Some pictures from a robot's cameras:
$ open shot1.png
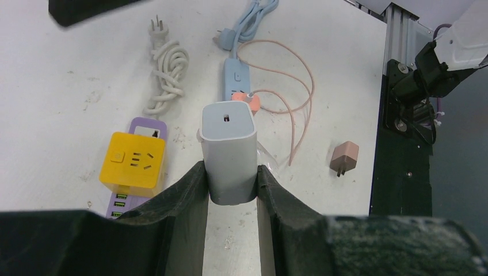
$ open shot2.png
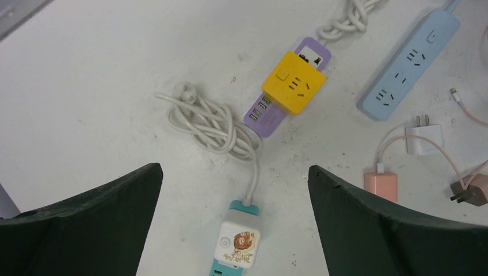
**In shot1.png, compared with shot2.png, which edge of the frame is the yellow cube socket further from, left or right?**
Right

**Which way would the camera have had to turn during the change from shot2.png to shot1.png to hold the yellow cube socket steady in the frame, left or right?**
Left

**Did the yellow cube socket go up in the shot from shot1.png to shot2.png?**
Yes

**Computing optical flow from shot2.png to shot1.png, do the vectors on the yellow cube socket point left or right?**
Left

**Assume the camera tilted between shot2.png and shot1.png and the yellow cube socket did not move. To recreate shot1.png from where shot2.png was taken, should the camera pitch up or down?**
Up

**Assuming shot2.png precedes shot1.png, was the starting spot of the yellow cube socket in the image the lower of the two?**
No

